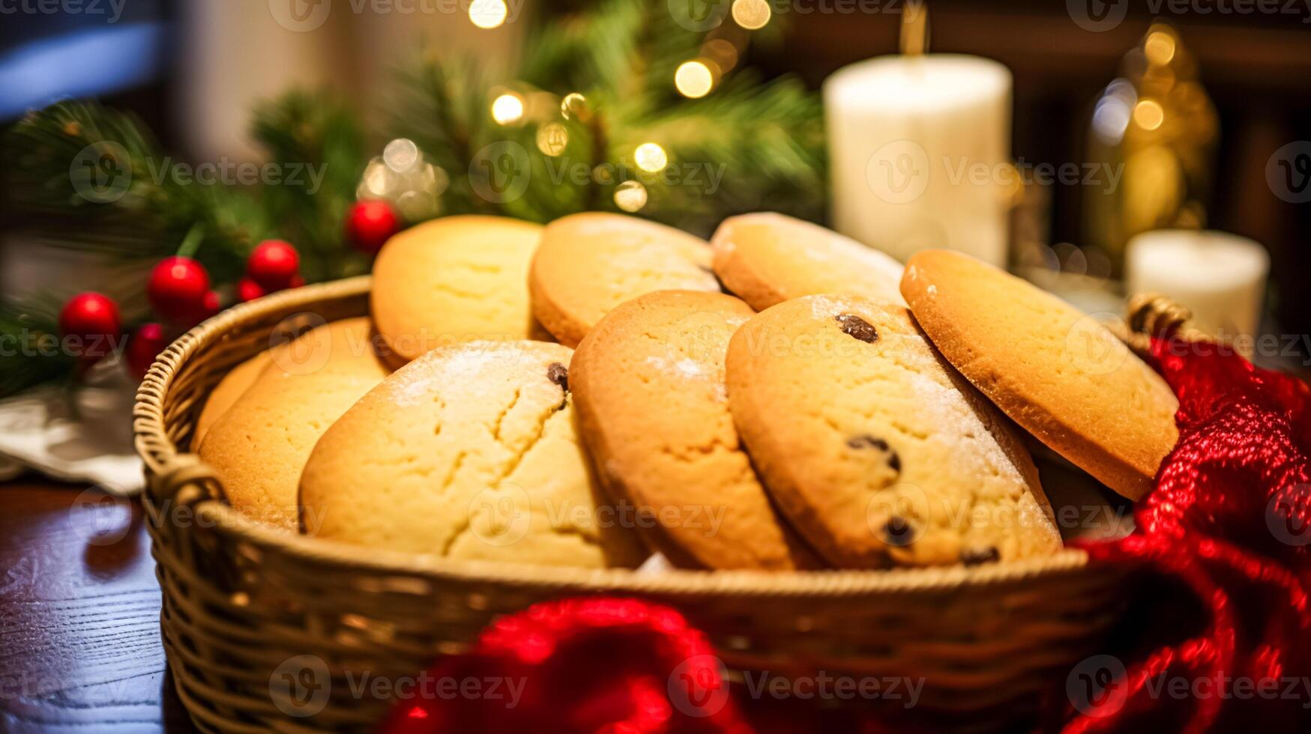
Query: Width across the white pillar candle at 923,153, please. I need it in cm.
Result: 7.3 centimeters
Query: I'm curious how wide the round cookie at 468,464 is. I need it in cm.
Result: 7.0 centimeters
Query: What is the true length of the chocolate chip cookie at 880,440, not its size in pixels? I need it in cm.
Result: 9.1 centimeters
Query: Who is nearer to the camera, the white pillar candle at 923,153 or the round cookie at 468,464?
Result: the round cookie
